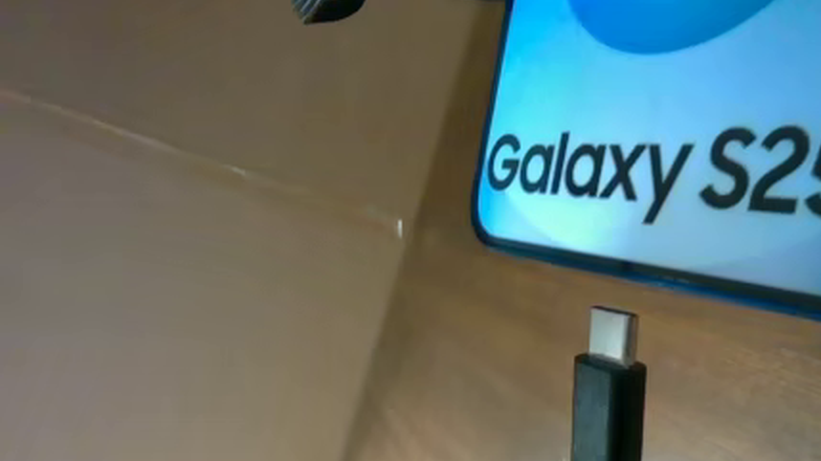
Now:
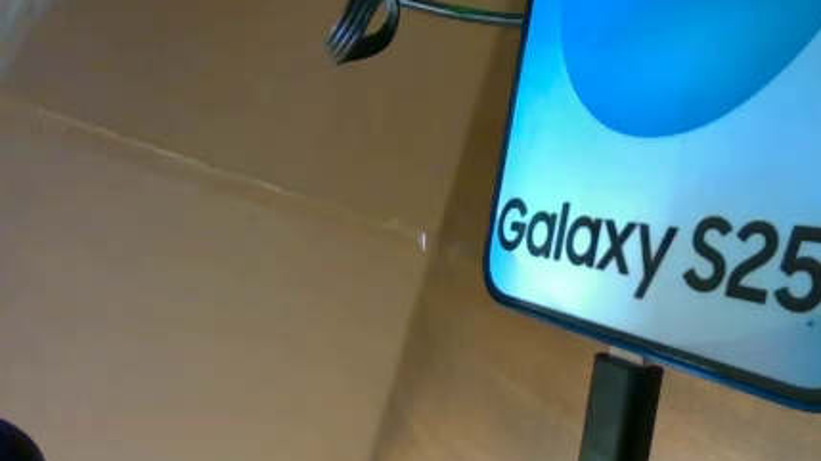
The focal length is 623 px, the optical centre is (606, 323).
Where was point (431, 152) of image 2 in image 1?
[408, 137]
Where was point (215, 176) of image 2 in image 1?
[179, 159]
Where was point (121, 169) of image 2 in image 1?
[77, 149]
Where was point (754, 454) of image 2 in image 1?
[750, 441]
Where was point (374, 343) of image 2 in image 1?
[348, 334]
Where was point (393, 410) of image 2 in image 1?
[369, 402]
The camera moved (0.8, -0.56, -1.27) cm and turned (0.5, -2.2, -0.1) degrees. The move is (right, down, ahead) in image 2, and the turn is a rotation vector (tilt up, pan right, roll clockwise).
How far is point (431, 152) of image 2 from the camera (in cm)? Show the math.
Same point in image 1: (408, 137)
Lens distortion: small
With the camera's turn undone = (408, 137) rotated by (-0.5, 2.2, 0.1) degrees = (435, 145)
Disparity in y = 145 - 152 = -7 px, too small to triangulate
Estimated depth ≈ 80.9 cm
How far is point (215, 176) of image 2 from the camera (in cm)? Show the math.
Same point in image 1: (179, 159)
Lens distortion: small
With the camera's turn undone = (179, 159) rotated by (-0.5, 2.2, 0.1) degrees = (214, 168)
Disparity in y = 168 - 176 = -8 px, too small to triangulate
Estimated depth ≈ 69.7 cm
